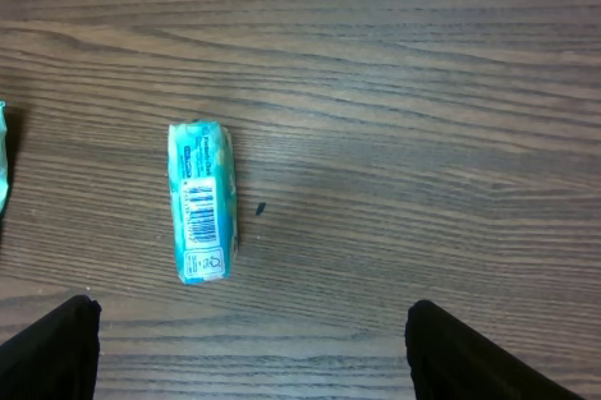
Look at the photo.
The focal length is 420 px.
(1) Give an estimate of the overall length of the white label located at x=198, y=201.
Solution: 31 mm
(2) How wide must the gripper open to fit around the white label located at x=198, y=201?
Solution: 15 mm
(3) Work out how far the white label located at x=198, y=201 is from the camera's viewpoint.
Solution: 191 mm
